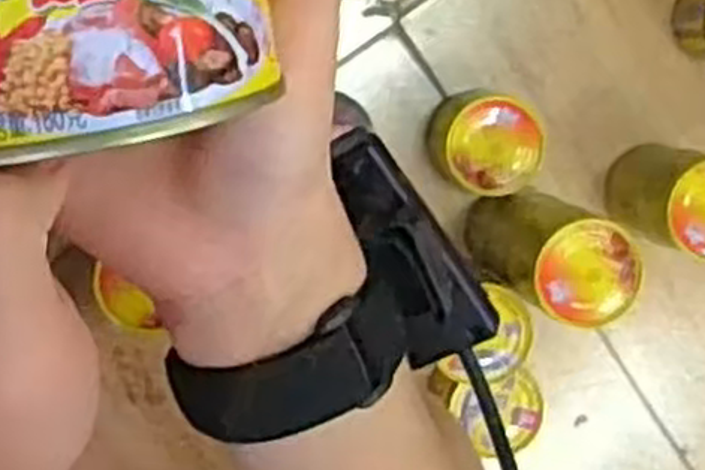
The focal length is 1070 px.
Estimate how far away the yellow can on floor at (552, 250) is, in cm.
74.3
